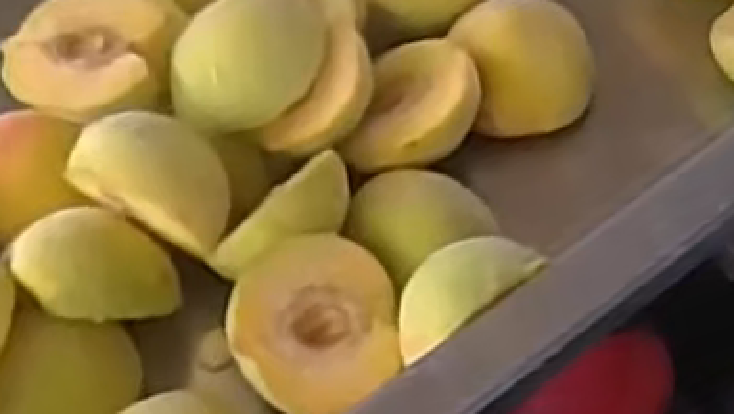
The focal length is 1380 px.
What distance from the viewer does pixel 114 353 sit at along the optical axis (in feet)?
1.537

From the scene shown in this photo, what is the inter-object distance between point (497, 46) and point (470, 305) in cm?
13.6

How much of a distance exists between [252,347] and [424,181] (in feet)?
0.299

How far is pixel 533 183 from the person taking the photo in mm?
548

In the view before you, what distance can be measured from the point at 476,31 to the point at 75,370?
7.97 inches

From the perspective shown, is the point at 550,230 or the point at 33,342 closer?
the point at 33,342

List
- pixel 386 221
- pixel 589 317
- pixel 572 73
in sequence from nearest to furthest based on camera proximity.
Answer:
pixel 589 317, pixel 386 221, pixel 572 73

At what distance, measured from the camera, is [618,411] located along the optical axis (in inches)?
22.40

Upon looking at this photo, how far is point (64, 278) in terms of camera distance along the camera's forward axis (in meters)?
0.458

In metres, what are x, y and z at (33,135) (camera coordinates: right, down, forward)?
(-0.120, -0.026, 0.506)

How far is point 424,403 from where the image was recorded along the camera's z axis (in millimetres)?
414

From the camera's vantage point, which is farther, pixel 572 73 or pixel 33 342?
pixel 572 73

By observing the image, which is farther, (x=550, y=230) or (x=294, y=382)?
(x=550, y=230)

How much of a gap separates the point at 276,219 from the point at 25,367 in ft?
0.309

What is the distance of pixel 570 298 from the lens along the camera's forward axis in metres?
0.435

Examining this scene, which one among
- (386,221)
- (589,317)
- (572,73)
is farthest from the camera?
(572,73)

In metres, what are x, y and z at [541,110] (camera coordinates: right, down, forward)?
(0.068, -0.038, 0.538)

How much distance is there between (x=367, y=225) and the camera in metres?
0.492

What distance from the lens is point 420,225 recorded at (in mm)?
485

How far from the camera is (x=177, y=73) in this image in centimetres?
51.1

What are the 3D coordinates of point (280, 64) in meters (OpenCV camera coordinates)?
(-0.031, -0.052, 0.505)

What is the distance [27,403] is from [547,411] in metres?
0.223

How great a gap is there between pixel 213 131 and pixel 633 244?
160mm
